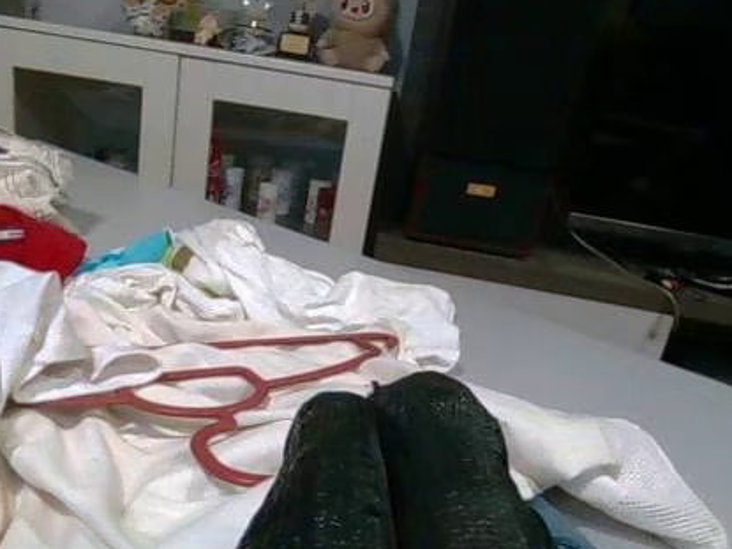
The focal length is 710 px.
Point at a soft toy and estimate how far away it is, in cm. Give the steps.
Location: (374, 11)
Edge pixels: (332, 5), (395, 13)
Apparent size = sqrt((395 - 332)**2 + (13 - 5)**2) = 64 px
Real size ~ 13.9 cm
Depth = focal length * real size / apparent size = 710 * 13.9 / 64 = 154.2 cm
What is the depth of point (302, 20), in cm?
154.8
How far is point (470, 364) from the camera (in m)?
0.586
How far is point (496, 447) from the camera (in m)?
0.085
